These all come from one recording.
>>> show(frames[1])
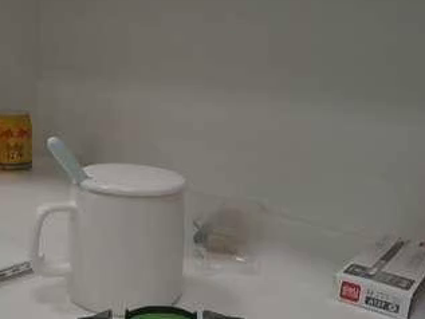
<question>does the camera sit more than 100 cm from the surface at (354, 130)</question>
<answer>No</answer>
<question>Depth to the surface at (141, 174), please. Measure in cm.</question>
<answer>39.5 cm</answer>
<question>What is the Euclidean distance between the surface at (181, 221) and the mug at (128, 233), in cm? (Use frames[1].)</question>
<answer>4.9 cm</answer>
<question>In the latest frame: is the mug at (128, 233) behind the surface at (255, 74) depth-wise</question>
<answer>No</answer>
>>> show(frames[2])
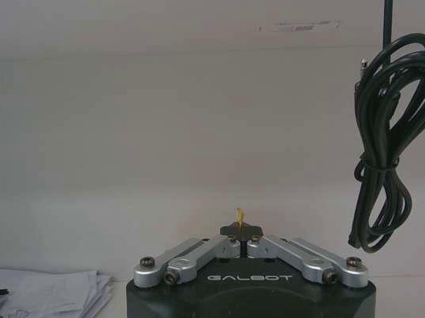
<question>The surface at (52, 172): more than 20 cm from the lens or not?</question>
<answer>Yes</answer>
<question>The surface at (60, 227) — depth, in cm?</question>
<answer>51.1 cm</answer>
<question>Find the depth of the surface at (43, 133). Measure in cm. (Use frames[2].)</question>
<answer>48.3 cm</answer>
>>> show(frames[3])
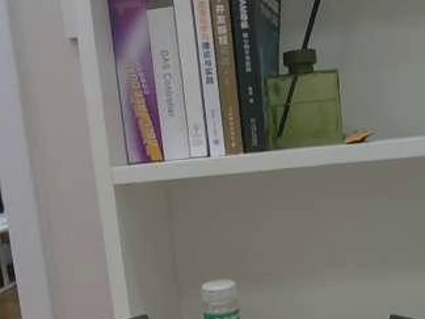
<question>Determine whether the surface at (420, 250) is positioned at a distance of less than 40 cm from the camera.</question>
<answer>No</answer>
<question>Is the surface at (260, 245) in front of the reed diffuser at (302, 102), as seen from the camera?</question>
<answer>No</answer>
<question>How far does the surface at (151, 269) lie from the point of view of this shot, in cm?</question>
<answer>66.0 cm</answer>
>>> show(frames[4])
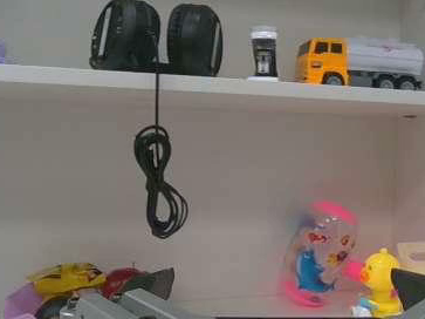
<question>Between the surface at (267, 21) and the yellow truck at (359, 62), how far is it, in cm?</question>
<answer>19.7 cm</answer>
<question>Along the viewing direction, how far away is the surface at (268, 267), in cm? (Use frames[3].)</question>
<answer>77.2 cm</answer>
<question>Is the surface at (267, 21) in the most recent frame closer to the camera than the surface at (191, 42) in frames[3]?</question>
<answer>No</answer>
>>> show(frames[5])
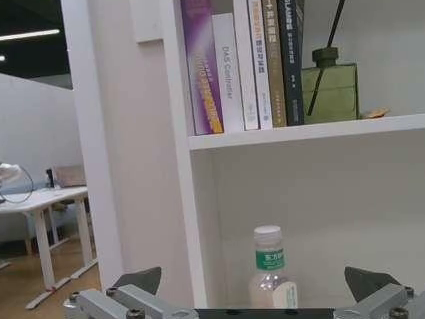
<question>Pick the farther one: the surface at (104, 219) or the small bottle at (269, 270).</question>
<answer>The surface at (104, 219)</answer>
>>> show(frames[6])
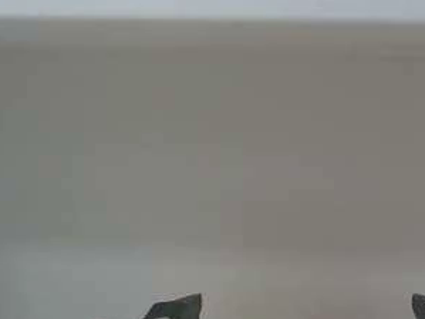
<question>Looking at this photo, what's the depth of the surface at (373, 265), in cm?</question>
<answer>50.9 cm</answer>
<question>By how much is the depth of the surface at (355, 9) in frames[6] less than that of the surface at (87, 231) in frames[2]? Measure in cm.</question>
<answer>24.9 cm</answer>
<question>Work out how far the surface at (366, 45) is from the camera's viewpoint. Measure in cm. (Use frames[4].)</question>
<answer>68.7 cm</answer>
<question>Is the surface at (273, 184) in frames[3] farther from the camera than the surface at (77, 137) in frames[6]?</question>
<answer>Yes</answer>
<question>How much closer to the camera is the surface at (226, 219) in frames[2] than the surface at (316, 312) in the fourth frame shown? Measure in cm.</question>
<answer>23.4 cm</answer>
